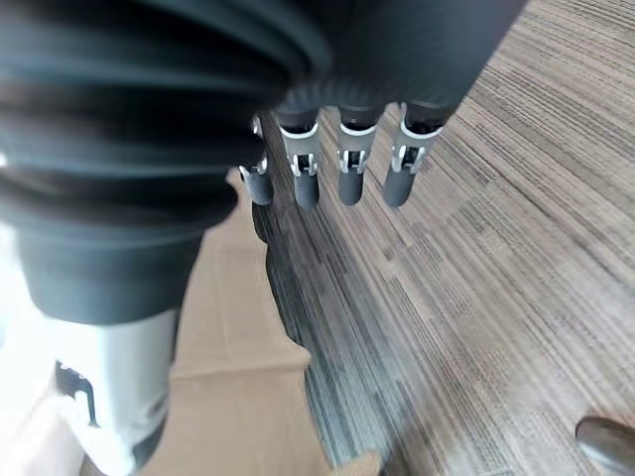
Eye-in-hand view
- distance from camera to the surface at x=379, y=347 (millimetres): 692
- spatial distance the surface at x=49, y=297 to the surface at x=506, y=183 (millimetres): 697
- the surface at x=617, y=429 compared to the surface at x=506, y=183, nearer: surface at x=617, y=429
